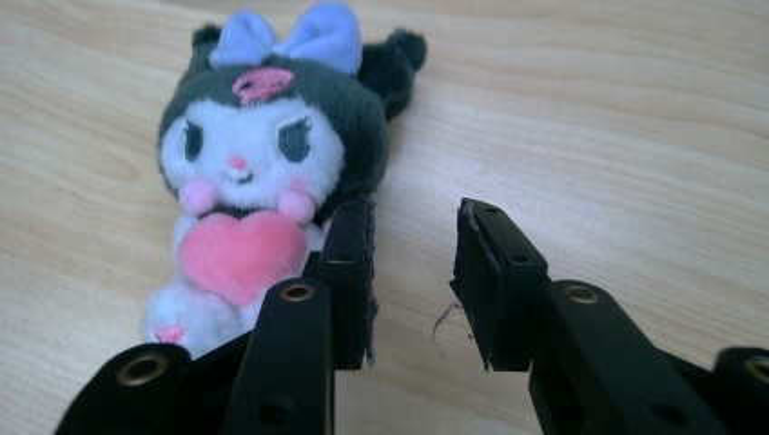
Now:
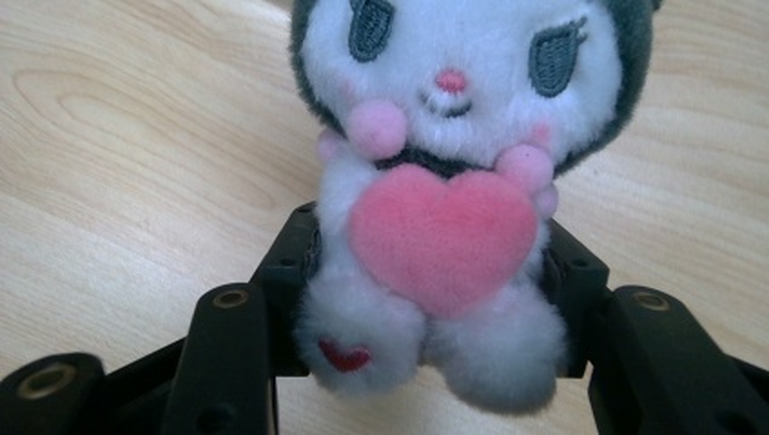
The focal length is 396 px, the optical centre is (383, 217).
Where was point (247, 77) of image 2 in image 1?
[114, 58]
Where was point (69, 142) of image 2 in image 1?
out of view
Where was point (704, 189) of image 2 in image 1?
[591, 116]
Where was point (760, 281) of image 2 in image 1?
[671, 200]
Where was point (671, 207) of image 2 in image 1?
[562, 136]
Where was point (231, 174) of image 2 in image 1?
[91, 150]
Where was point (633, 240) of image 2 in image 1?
[529, 172]
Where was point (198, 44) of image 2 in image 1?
[64, 34]
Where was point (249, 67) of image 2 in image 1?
[116, 50]
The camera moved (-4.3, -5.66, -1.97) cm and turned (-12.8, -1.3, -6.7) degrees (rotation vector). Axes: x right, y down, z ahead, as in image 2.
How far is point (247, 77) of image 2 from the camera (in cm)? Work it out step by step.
Match in image 1: (114, 58)
Lens distortion: small
Without the rotation = (114, 58) rotated by (12.8, 1.3, 6.7) degrees = (119, -89)
Shift in y = -89 − 77 = -166 px
Pixels from centre = -89 − 217 = -306 px
Depth = (focal length × move down − pixels from centre × move ahead) / shift = (396 × (-5.66) − (-306) × (-1.97)) / (-166) = (-2241.36 − 602.82) / (-166) = -2844.18 / (-166) = 17.1 cm
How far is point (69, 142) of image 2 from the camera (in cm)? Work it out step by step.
Match in image 1: out of view, so can't triangulate
Depth by eye ≈ 16.7 cm
